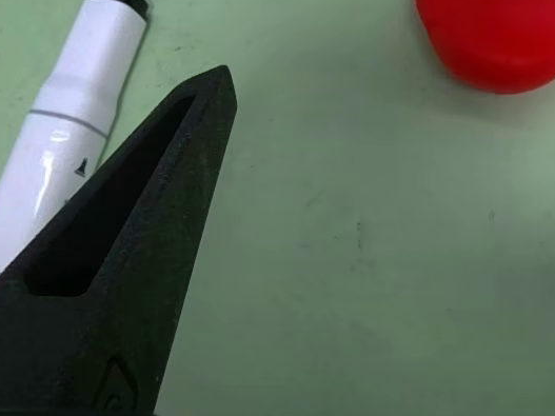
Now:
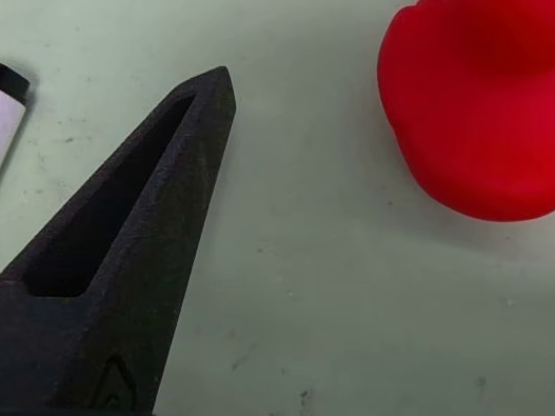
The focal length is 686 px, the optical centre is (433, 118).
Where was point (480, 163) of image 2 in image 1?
[488, 47]
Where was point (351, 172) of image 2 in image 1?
[392, 68]
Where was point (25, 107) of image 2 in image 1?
[146, 23]
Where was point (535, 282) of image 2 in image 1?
[532, 146]
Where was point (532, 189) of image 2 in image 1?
[526, 66]
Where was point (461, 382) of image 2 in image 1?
[476, 216]
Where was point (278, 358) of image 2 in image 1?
[340, 200]
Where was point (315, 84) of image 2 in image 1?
[364, 5]
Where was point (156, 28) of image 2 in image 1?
out of view
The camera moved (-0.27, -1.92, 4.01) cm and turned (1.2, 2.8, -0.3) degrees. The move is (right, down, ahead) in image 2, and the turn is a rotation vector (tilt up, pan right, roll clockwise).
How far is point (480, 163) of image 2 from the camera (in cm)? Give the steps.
In image 1: (488, 47)
Lens distortion: small
With the camera's turn undone = (488, 47) rotated by (-1.2, -2.8, 0.3) degrees = (455, 62)
Parallax in y = 62 - 163 = -101 px
Pixels from centre = 62 - 118 = -56 px
Depth = (focal length * move down - pixels from centre * move ahead) / parallax = (686 * (-1.92) - (-56) * 4.01) / (-101) = (-1317.12 - (-224.56)) / (-101) = -1092.56 / (-101) = 10.8 cm
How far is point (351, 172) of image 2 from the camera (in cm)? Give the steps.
In image 1: (392, 68)
Lens distortion: small
With the camera's turn undone = (392, 68) rotated by (-1.2, -2.8, 0.3) degrees = (359, 82)
Parallax in y = 82 - 172 = -90 px
Pixels from centre = 82 - 118 = -36 px
Depth = (focal length * move down - pixels from centre * move ahead) / parallax = (686 * (-1.92) - (-36) * 4.01) / (-90) = (-1317.12 - (-144.36)) / (-90) = -1172.76 / (-90) = 13.0 cm
